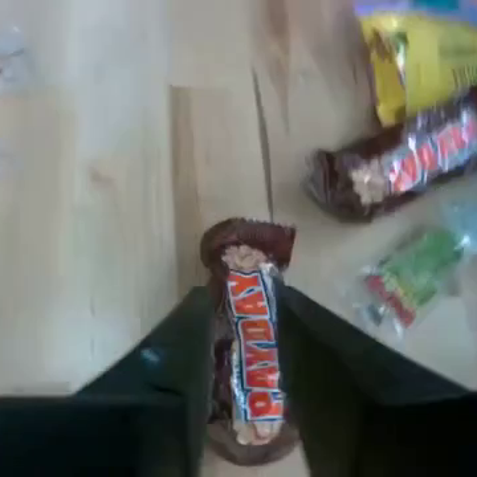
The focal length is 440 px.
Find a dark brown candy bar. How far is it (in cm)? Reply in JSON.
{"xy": [445, 143], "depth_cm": 19.5}
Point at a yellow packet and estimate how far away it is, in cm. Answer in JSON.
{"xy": [428, 48], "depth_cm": 22.5}
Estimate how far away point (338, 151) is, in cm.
19.3
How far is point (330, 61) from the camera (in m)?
0.230
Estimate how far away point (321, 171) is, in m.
0.193
